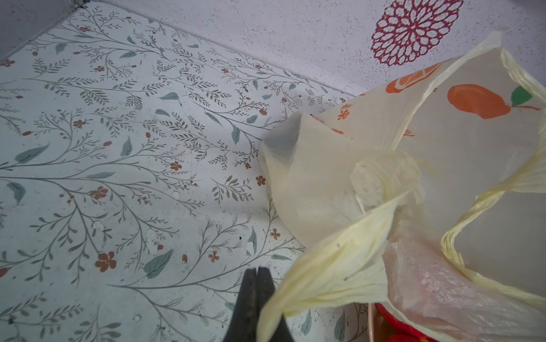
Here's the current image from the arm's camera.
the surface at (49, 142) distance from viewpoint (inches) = 9
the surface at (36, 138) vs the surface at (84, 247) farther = surface at (36, 138)
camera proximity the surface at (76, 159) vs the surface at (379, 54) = surface at (76, 159)
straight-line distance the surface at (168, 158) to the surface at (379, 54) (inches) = 22
